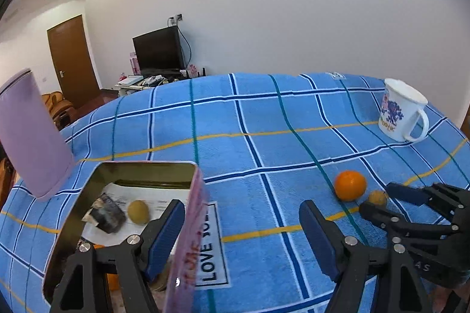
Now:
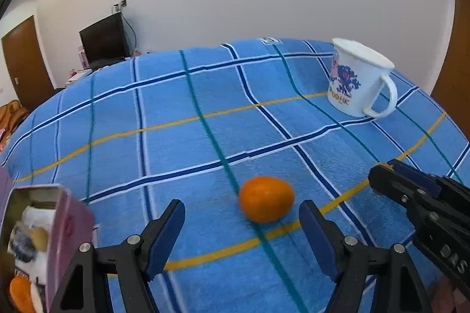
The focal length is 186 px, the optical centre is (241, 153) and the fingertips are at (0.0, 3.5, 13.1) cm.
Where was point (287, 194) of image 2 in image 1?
[363, 182]
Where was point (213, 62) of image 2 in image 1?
[298, 89]
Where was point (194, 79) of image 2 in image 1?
[283, 100]
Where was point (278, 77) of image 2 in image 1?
[344, 106]
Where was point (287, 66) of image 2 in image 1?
[350, 98]
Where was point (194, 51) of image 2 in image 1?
[282, 77]
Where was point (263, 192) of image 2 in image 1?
[351, 179]
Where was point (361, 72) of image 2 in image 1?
[404, 107]
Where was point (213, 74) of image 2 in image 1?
[298, 98]
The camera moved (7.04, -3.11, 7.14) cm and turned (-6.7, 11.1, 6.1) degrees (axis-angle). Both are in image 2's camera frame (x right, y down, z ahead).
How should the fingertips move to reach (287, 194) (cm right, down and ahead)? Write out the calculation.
Match in image 1: (363, 182)
Lens distortion: large, but it mostly cancels out here
With the camera's turn undone = (363, 182) rotated by (6.7, -11.1, -6.1) degrees = (317, 148)
Disparity in y = 148 - 194 = -46 px
Pixels from centre = 148 - 153 = -5 px
Depth = (focal length * move down - pixels from centre * move ahead) / disparity = (186 * (-3.11) - (-5) * 7.14) / (-46) = (-578.46 - (-35.7)) / (-46) = -542.76 / (-46) = 11.8 cm
Right of the camera: about 3.1 cm
Down from the camera: about 2.7 cm
From the fingertips = (right, down, depth) - fingertips = (3.1, 2.7, 11.8) - (0.0, 3.5, 13.1) = (3.1, -0.8, -1.3) cm
If I closed now, would that point be between the fingertips? maybe
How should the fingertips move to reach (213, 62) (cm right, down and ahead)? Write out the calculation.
Match in image 1: (298, 89)
Lens distortion: too large to triangulate
Estimated depth: about 24.6 cm
Right of the camera: about -4.0 cm
Down from the camera: about -13.3 cm
From the fingertips = (right, down, depth) - fingertips = (-4.0, -13.3, 24.6) - (0.0, 3.5, 13.1) = (-4.0, -16.8, 11.5) cm
If I closed now, would that point be between the fingertips? no
